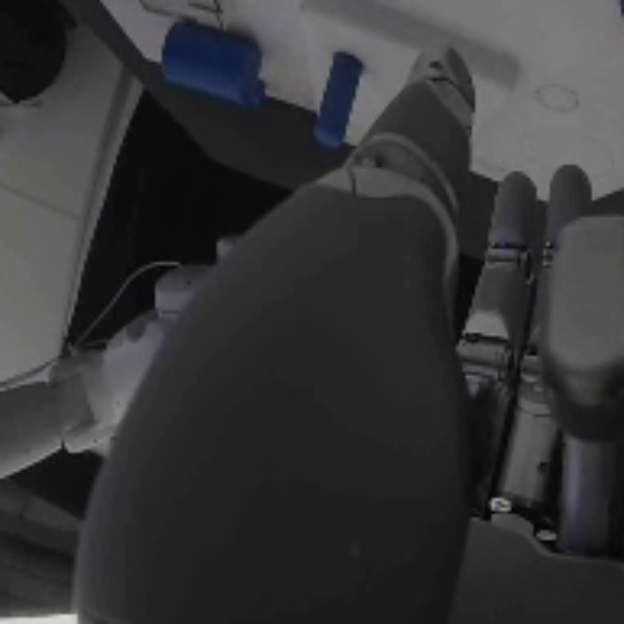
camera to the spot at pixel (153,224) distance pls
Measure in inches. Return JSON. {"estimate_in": 51.3}
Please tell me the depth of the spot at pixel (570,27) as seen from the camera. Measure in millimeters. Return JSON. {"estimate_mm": 142}
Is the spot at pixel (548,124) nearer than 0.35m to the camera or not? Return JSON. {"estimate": true}
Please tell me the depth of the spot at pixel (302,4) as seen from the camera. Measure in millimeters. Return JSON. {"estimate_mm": 186}
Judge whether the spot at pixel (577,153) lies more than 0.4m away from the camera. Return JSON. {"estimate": false}
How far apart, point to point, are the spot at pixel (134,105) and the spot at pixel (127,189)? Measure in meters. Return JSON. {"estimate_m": 0.240}
